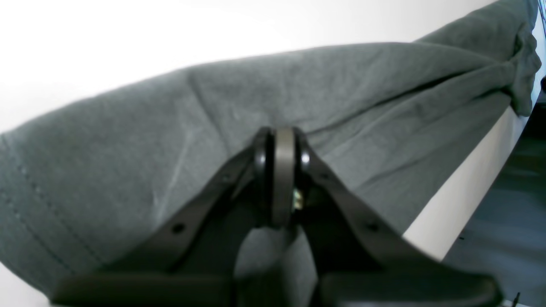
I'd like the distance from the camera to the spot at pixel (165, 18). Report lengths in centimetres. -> About 9.4 cm from the camera.
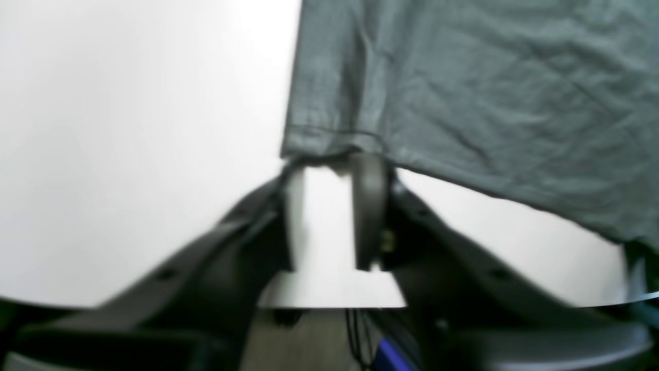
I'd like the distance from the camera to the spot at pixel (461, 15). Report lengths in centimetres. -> About 16.8 cm from the camera.
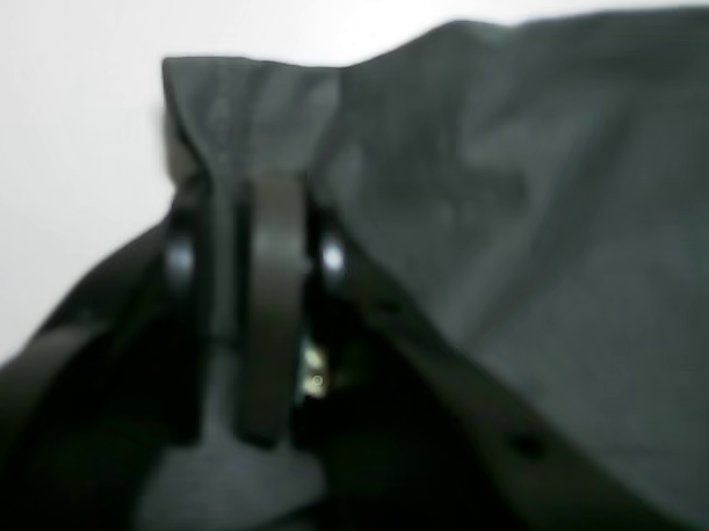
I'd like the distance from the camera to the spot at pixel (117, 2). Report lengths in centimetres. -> About 12.2 cm from the camera.
